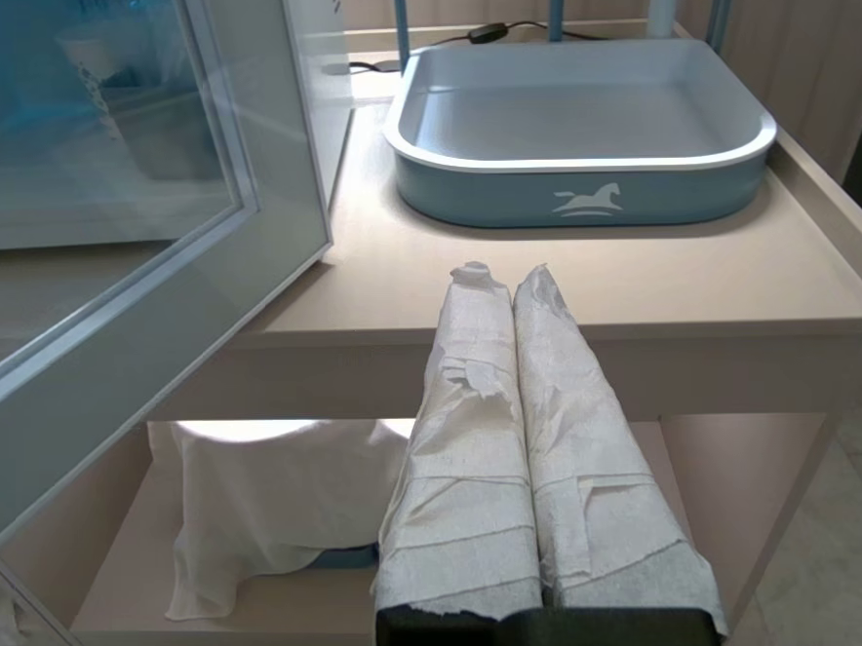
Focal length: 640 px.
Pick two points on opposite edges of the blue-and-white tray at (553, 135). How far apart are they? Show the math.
Actual span ≈ 33.6 cm
Endpoints: (394, 151), (769, 114)
Span in the image = √((769 − 394)² + (151 − 114)²) = 377 px
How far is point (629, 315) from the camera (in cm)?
44.9
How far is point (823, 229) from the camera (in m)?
0.513
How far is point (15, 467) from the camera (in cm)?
32.0
